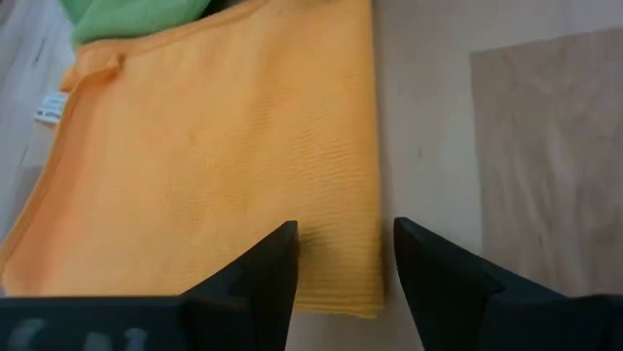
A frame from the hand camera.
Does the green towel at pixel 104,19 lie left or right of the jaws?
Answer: left
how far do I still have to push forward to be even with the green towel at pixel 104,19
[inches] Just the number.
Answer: 4.9
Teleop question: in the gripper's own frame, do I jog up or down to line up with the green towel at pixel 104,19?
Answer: up
